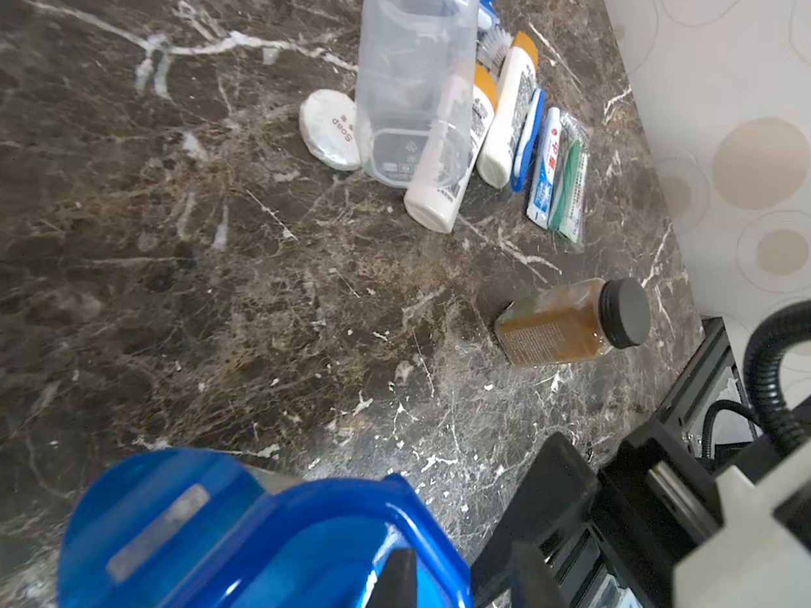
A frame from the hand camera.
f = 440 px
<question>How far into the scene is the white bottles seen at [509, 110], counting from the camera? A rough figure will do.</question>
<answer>14 in</answer>
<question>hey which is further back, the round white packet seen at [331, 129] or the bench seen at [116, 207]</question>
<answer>the round white packet</answer>
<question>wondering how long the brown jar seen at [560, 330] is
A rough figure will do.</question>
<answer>4 in</answer>
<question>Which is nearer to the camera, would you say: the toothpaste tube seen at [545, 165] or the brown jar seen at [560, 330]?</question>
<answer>the brown jar</answer>
